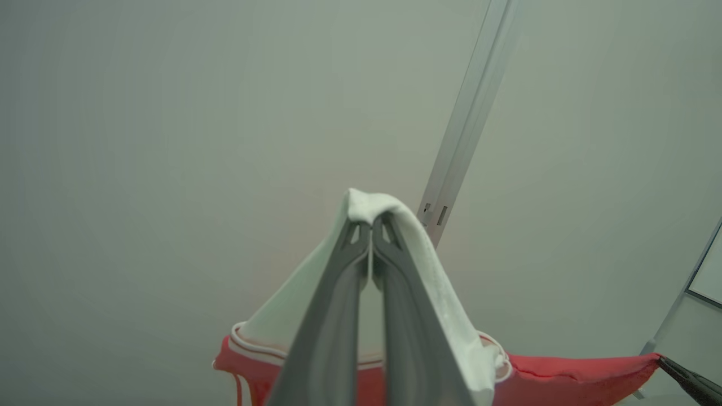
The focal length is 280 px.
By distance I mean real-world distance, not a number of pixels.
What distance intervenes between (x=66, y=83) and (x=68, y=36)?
0.046 metres

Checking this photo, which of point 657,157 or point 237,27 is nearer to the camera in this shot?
point 237,27

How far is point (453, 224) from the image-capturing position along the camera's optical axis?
18.63 inches

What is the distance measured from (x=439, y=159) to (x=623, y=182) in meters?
0.472

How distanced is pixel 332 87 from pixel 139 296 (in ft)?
1.209

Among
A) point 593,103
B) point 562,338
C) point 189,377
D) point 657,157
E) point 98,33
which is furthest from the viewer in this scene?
point 562,338

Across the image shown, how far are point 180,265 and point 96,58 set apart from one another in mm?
251

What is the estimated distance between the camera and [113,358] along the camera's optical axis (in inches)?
13.98

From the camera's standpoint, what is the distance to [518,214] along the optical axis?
1.675 feet

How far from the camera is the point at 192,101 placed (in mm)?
308

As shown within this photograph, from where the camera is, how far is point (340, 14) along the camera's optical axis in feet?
1.078

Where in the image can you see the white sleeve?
(433, 282)

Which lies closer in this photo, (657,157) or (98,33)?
(98,33)

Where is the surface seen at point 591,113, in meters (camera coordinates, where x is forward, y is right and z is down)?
(0.494, 0.425, -0.151)

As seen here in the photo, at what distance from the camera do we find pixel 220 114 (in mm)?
320

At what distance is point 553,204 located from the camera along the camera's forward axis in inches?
20.90

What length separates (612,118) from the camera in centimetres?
51.2

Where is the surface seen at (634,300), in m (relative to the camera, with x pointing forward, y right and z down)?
(0.721, 0.750, 0.294)
